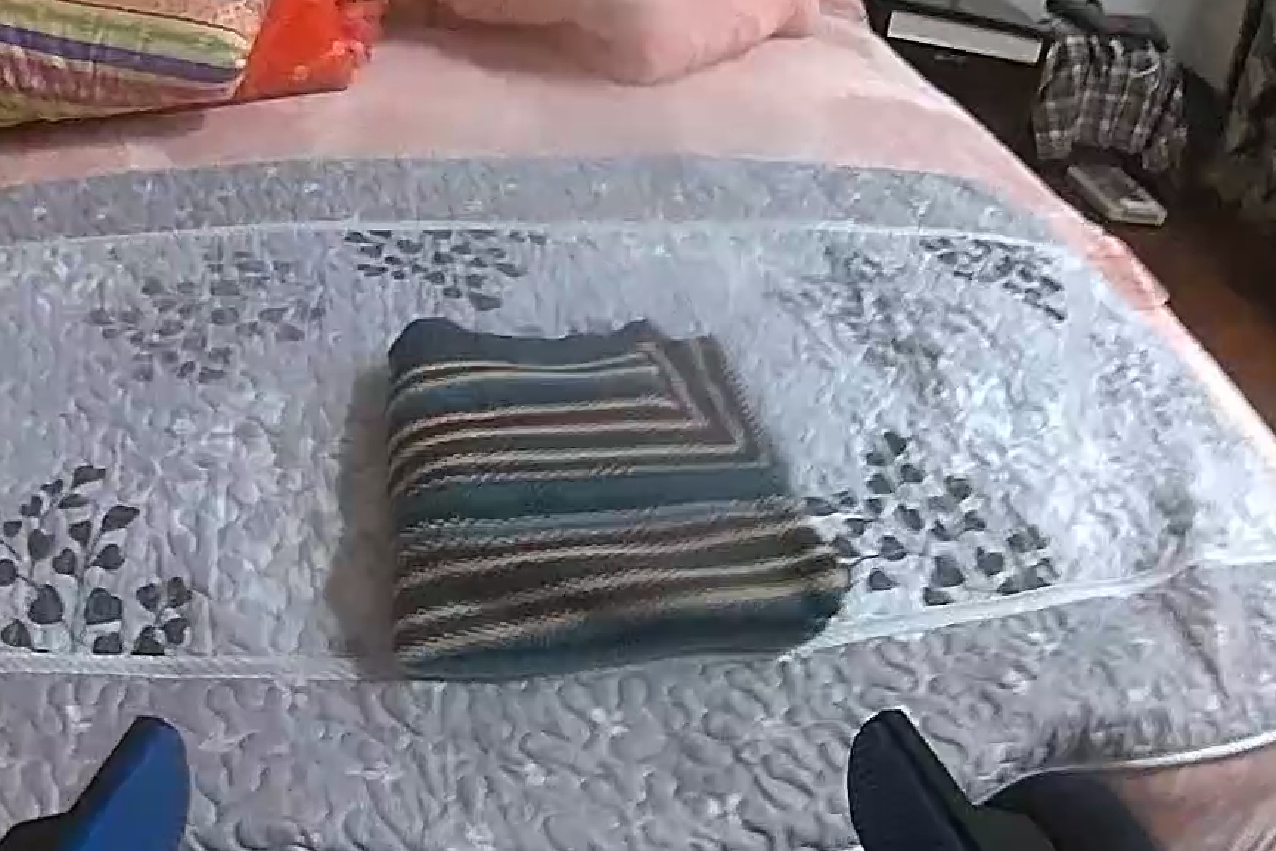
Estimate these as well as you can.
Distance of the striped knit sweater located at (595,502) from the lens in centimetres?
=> 73.7 cm
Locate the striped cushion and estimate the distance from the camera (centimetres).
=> (74,28), 113.0 cm
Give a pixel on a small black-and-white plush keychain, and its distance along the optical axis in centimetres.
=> no small black-and-white plush keychain visible
